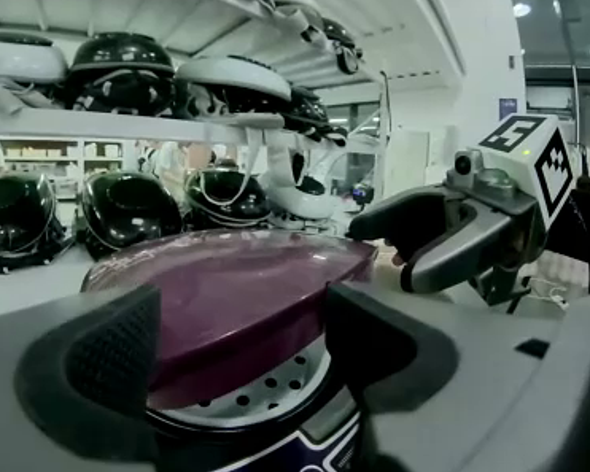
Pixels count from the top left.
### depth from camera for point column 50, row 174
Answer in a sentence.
Relative to the camera, point column 50, row 174 sits at a depth of 3.027 meters.

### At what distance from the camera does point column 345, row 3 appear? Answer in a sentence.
Point column 345, row 3 lies at roughly 1.674 meters from the camera.

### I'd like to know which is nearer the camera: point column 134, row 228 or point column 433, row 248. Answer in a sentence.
Between point column 134, row 228 and point column 433, row 248, the one closer to the camera is point column 433, row 248.

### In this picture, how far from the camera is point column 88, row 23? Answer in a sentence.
The depth of point column 88, row 23 is 0.439 meters.

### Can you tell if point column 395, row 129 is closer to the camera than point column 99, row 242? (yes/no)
No

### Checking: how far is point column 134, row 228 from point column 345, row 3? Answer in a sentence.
Measured point to point, point column 134, row 228 and point column 345, row 3 are 2.668 meters apart.

